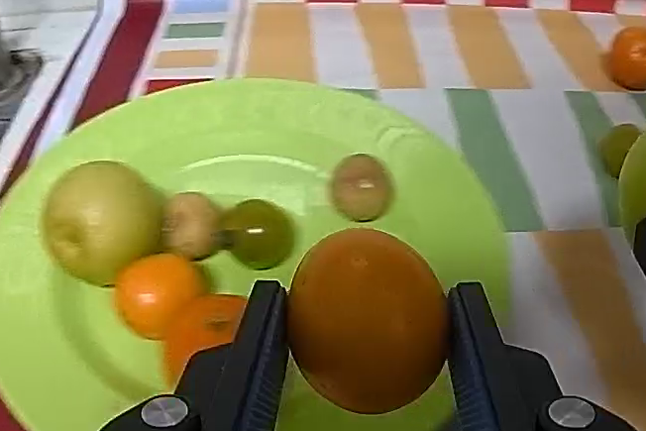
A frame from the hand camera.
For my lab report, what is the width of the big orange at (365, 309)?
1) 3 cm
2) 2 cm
1) 3 cm
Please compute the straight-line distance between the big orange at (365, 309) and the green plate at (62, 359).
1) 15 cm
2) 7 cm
1) 15 cm
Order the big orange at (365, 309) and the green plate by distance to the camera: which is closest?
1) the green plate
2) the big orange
2) the big orange
